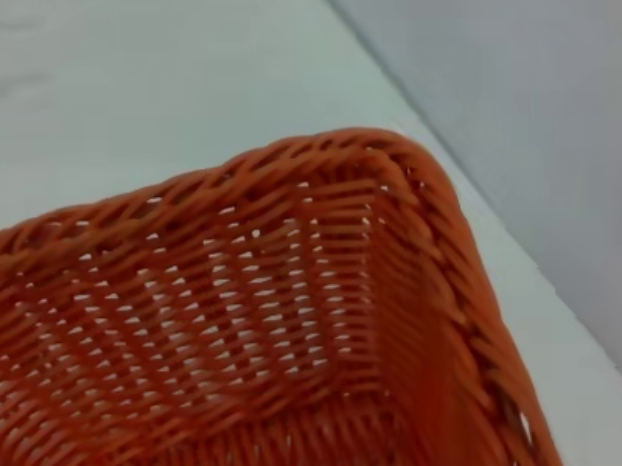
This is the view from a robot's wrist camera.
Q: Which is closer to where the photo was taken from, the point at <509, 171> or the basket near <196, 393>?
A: basket near <196, 393>
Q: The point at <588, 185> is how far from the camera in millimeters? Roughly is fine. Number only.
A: 401
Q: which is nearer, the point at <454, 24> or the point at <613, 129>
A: point at <613, 129>
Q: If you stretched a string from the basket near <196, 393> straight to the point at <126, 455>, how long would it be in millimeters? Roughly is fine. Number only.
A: 36
